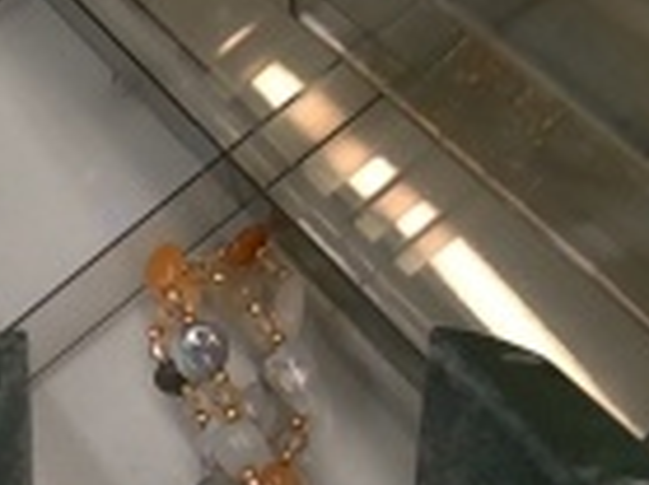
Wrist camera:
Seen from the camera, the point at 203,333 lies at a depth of 160 mm.
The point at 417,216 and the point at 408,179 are 7 mm apart.
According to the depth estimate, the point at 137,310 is 171 mm from the camera.
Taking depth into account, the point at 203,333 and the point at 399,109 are 53 mm apart.
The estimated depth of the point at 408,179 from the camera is 176 mm.
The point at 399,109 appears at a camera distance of 182 mm.
